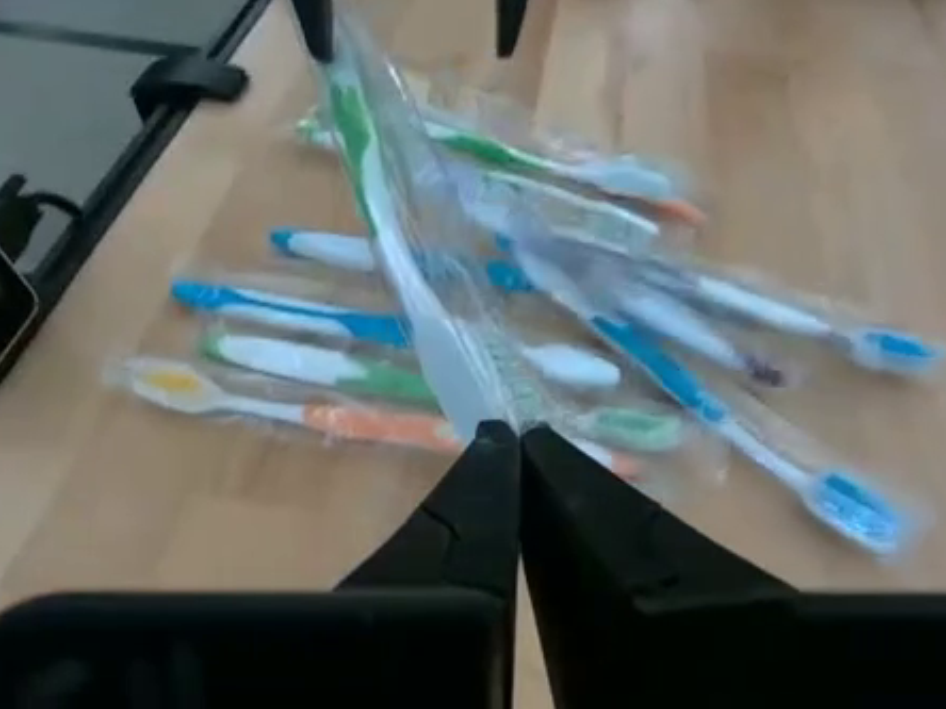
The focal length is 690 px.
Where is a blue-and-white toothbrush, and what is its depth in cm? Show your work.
Pixel: (840, 499)
Endpoints: (514, 255), (903, 546)
Apparent span = √((903 − 514)² + (546 − 255)²) = 486 px
True span ≈ 17.8 cm
Depth = focal length × true span ÷ apparent span = 690 × 17.8 ÷ 486 = 25.3 cm
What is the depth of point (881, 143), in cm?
36.2
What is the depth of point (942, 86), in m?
0.396
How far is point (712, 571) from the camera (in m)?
0.060
